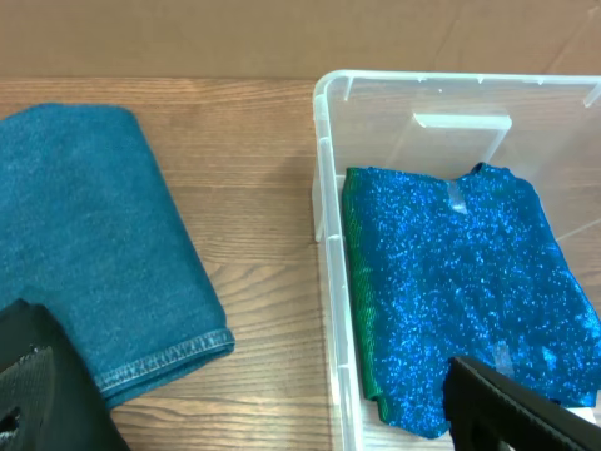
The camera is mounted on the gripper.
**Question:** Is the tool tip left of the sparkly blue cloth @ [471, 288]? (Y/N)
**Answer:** Y

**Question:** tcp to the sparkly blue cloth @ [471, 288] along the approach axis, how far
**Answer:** 21.7cm

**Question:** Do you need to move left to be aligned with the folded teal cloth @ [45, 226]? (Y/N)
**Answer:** Y

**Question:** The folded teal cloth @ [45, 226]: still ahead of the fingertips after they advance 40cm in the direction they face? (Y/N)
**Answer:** N

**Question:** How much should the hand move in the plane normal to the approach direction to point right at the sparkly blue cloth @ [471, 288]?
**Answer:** 19.2cm right, then 12.8cm down

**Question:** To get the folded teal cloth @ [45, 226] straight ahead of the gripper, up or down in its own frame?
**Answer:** down

